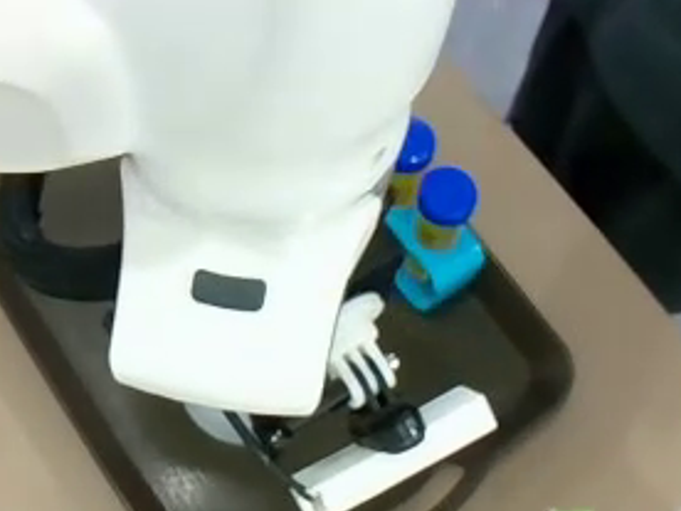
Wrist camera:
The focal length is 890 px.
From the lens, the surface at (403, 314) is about 593 millimeters away.
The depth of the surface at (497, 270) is 579 millimeters.
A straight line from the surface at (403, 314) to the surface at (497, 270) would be 69 millimeters long.
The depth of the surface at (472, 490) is 527 millimeters.
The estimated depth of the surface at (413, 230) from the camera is 554 millimeters.
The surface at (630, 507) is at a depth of 559 millimeters.
